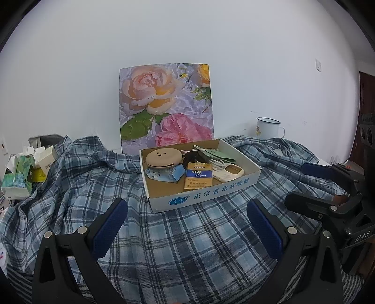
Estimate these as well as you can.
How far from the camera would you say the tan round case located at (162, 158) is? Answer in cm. Approximately 32.4 centimetres.
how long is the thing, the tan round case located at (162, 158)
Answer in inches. Approximately 3.4 inches.
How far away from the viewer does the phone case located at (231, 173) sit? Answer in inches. Approximately 12.6 inches.
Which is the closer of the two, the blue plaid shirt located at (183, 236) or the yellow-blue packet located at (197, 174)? The blue plaid shirt.
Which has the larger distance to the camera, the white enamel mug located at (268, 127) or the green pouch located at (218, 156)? The white enamel mug.
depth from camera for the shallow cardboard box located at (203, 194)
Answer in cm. Approximately 24.4 centimetres.
